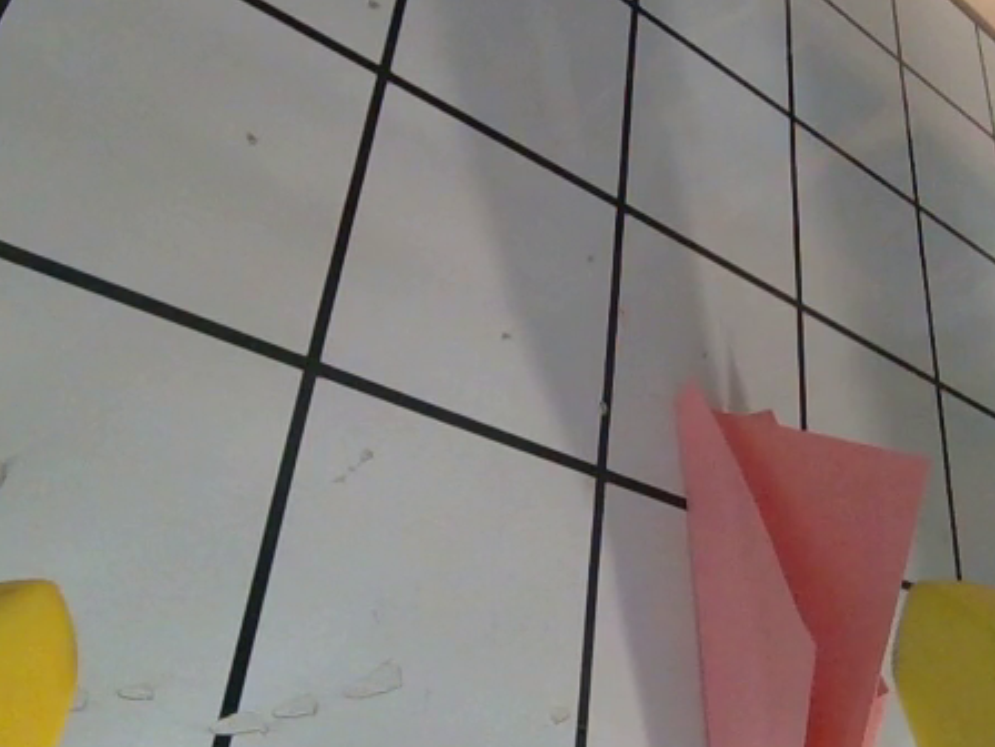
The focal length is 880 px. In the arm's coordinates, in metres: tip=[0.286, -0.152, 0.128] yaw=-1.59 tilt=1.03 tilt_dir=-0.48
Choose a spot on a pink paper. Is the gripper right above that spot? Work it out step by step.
Pink paper: at (756, 650)
Going straight down, the gripper lands at: (142, 656)
Offset right in the picture ≈ 0.173 m
Offset up in the picture ≈ 0.005 m
Picture right, in the arm's axes = (cos(yaw), sin(yaw)) = (cos(-1.59), sin(-1.59)) = (-0.019, -1.000)
Picture up, in the arm's axes = (-sin(yaw), cos(yaw)) = (1.000, -0.019)
Move = offset right * picture right + offset up * picture up = 0.173 * (-0.019, -1.000) + 0.005 * (1.000, -0.019) = (0.002, -0.173) m
Goal = tip + move = (0.286, -0.152) + (0.002, -0.173) = (0.288, -0.325) m
Distance to move = sqrt(0.002^2 + (-0.173)^2) = 0.173 m
Lined up (within 0.02 m)? 0.173 >= 0.02, so no
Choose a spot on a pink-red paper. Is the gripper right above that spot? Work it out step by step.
Pink-red paper: at (836, 501)
Going straight down, the gripper lands at: (142, 656)
Offset right in the picture ≈ 0.196 m
Offset up in the picture ≈ 0.049 m
Picture right, in the arm's axes = (cos(yaw), sin(yaw)) = (cos(-1.59), sin(-1.59)) = (-0.019, -1.000)
Picture up, in the arm's axes = (-sin(yaw), cos(yaw)) = (1.000, -0.019)
Move = offset right * picture right + offset up * picture up = 0.196 * (-0.019, -1.000) + 0.049 * (1.000, -0.019) = (0.045, -0.197) m
Goal = tip + move = (0.286, -0.152) + (0.045, -0.197) = (0.331, -0.349) m
Distance to move = sqrt(0.045^2 + (-0.197)^2) = 0.202 m
Lined up (within 0.02 m)? 0.202 >= 0.02, so no
